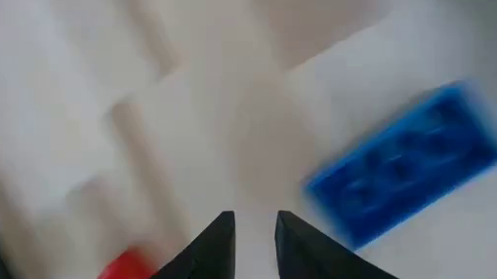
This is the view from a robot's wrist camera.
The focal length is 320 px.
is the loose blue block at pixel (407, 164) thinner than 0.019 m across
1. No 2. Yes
1
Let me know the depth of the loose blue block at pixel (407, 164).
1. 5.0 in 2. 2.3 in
1
